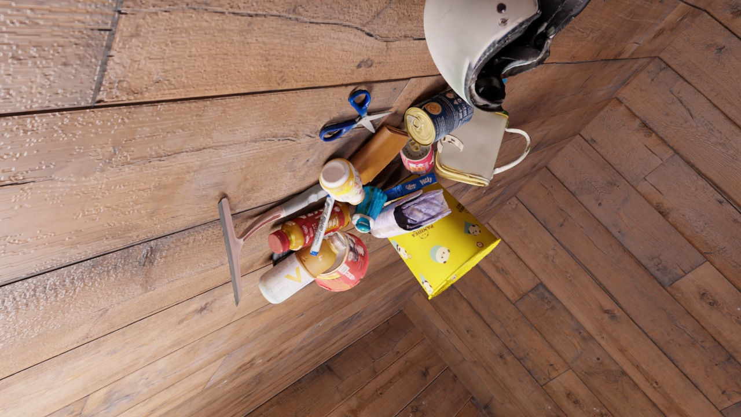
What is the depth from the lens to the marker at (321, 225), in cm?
97.7
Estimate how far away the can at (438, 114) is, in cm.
97.1
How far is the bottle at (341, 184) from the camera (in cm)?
92.0
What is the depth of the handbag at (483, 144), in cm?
108.9
